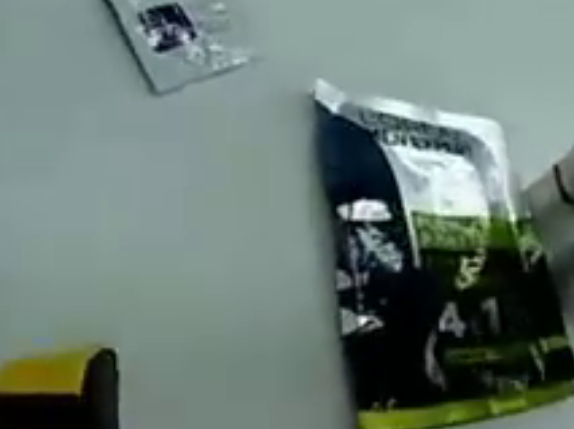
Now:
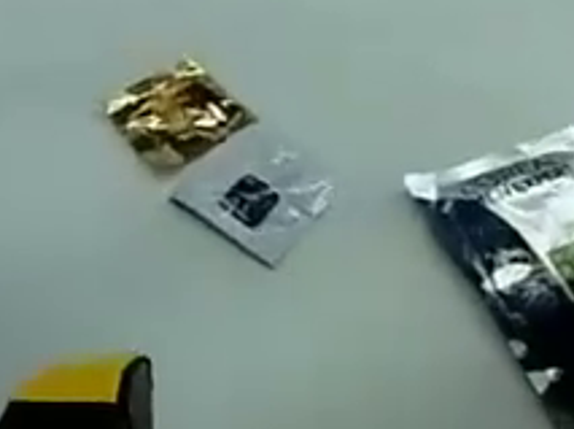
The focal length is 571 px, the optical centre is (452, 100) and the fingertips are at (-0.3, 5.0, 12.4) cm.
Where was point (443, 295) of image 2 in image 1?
[298, 200]
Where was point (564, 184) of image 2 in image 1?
[458, 163]
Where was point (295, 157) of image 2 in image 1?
[229, 14]
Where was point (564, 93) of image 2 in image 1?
[496, 90]
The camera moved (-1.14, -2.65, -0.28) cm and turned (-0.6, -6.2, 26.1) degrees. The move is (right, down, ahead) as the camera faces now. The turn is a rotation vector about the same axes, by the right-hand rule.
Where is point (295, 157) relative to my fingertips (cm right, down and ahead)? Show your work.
Match in image 1: (229, 14)
Lens distortion: large, but it has little effect on this depth
With the camera's turn undone = (229, 14) rotated by (0.6, 6.2, -26.1) degrees = (280, 101)
Shift in y = 101 − 157 = -56 px
Pixels from centre = 101 − 100 = 1 px
Depth = (focal length × move down − pixels from centre × move ahead) / shift = (571 × (-2.65) − 1 × (-0.28)) / (-56) = (-1513.15 − (-0.28)) / (-56) = -1512.87 / (-56) = 27.0 cm
Right of the camera ≈ -7.7 cm
Down from the camera ≈ 2.8 cm
From the fingertips = (right, down, depth) − fingertips = (-7.7, 2.8, 27.0) − (-0.3, 5.0, 12.4) = (-7.4, -2.2, 14.6) cm
Between the fingers? no
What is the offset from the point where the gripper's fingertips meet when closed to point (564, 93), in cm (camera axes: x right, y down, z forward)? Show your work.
Match in image 1: (496, 90)
Lens distortion: small
With the camera's turn undone = (496, 90) rotated by (0.6, 6.2, -26.1) degrees = (546, 51)
Shift in y = 51 − 93 = -42 px
Pixels from centre = 51 − 100 = -49 px
Depth = (focal length × move down − pixels from centre × move ahead) / shift = (571 × (-2.65) − (-49) × (-0.28)) / (-42) = (-1513.15 − 13.72) / (-42) = -1526.87 / (-42) = 36.4 cm
Right of the camera = (x − centre x) × depth / focal length = (564 − 452) × 36.4 / 571 = 7.1 cm
Down from the camera = (y − centre y) × depth / focal length = (93 − 100) × 36.4 / 571 = -0.4 cm
From the fingertips = (right, down, depth) − fingertips = (7.1, -0.4, 36.4) − (-0.3, 5.0, 12.4) = (7.4, -5.4, 24.0) cm
Between the fingers? no
